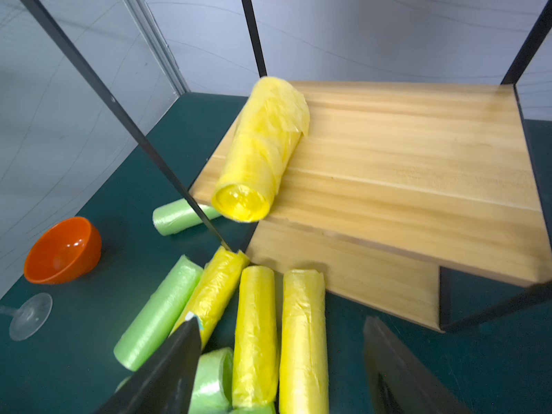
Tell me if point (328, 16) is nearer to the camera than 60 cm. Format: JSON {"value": true}
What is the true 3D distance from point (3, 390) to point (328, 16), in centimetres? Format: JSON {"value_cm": 80.3}
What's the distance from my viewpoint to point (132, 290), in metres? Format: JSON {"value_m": 0.391}
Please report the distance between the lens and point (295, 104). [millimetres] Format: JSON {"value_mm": 225}
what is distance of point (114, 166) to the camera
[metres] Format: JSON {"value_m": 0.605}
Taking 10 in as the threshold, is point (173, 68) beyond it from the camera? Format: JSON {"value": true}
